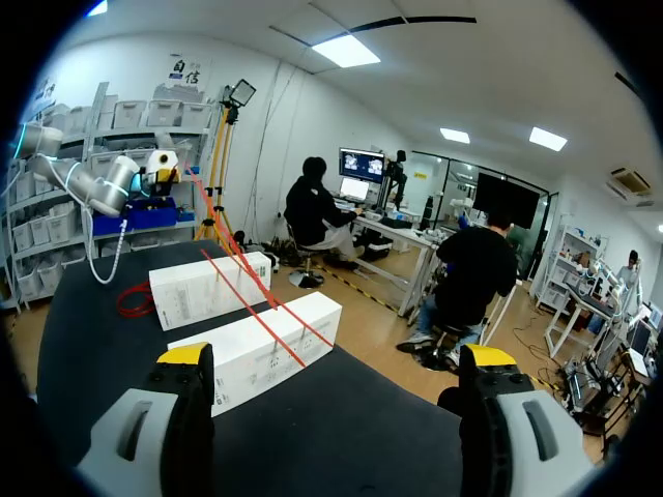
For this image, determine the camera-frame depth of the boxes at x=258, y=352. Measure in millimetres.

Close to 243 millimetres.

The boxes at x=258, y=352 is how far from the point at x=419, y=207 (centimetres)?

595.1 centimetres or so.

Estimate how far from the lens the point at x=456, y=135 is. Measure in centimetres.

About 349.7 centimetres from the camera.

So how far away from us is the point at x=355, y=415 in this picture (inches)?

Its depth is about 10.6 inches.

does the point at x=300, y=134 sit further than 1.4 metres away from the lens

yep

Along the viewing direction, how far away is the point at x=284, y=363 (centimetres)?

I'd estimate 29.5 centimetres.

